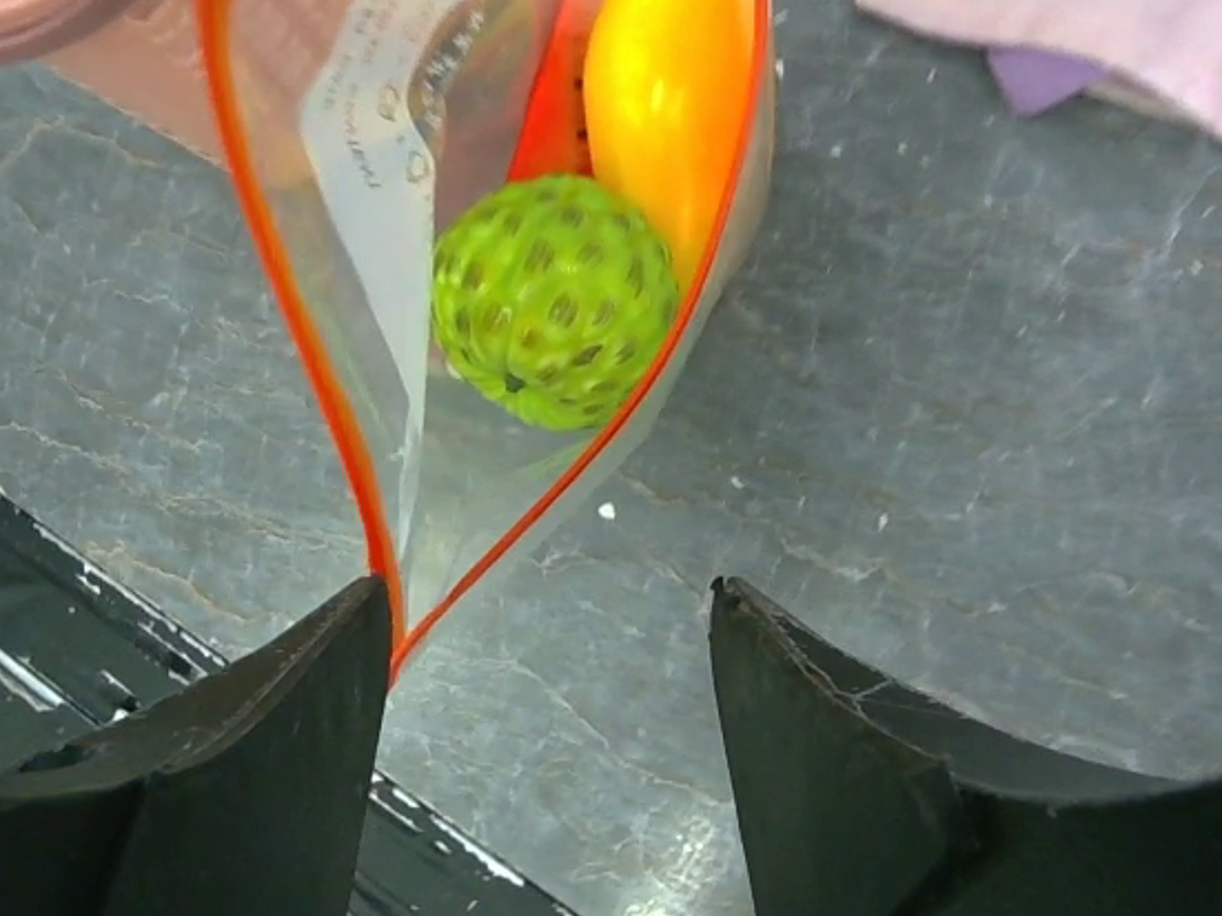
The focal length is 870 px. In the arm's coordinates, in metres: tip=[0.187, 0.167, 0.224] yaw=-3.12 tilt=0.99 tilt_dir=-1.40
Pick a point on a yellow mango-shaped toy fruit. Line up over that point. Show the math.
Yellow mango-shaped toy fruit: at (675, 32)
Going straight down, the gripper lands at: (666, 575)
Error right in the picture ≈ 0.015 m
Error up in the picture ≈ 0.165 m
Picture right, in the arm's axes = (cos(yaw), sin(yaw)) = (cos(-3.12), sin(-3.12)) = (-1.000, -0.022)
Picture up, in the arm's axes = (-sin(yaw), cos(yaw)) = (0.022, -1.000)
Move = error right × picture right + error up × picture up = 0.015 × (-1.000, -0.022) + 0.165 × (0.022, -1.000) = (-0.011, -0.165) m
New position = tip + move = (0.187, 0.167) + (-0.011, -0.165) = (0.176, 0.002) m
Distance to move = √((-0.011)² + (-0.165)²) = 0.165 m
Lined up before the move (within 0.02 m)? 0.165 ≥ 0.02, so no
